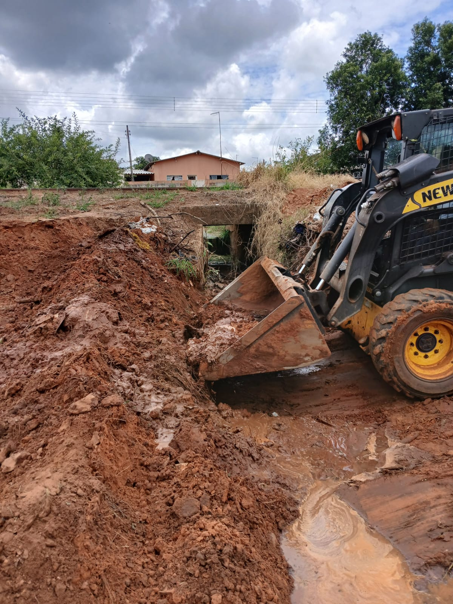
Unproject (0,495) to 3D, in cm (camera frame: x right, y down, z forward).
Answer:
(-121, 103, 208)

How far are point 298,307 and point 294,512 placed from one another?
1.64m

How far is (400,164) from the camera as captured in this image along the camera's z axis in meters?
3.62

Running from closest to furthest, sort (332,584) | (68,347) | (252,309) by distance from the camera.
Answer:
(332,584)
(68,347)
(252,309)

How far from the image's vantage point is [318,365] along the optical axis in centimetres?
478

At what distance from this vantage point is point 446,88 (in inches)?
664

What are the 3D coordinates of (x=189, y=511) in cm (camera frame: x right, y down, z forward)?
(-22, 123, 229)

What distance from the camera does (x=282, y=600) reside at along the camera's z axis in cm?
205

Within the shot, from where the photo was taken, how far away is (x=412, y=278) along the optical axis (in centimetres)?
403

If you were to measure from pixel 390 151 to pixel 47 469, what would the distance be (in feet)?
15.2

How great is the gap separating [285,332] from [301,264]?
183 cm

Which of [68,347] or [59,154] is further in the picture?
[59,154]

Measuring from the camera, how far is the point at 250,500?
2.60m

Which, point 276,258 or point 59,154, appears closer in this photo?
point 276,258

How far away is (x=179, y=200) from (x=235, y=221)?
1.44 m

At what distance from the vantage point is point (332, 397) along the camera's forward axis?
14.0 ft

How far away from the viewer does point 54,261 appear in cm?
586

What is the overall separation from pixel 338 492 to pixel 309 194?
8.25 m

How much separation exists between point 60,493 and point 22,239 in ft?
17.2

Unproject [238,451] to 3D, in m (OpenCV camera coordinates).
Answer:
(0.09, 1.18, 3.08)

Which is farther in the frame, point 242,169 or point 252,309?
point 242,169

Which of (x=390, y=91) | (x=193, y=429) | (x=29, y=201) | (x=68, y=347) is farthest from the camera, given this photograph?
(x=390, y=91)

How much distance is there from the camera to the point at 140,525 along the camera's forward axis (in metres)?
2.20
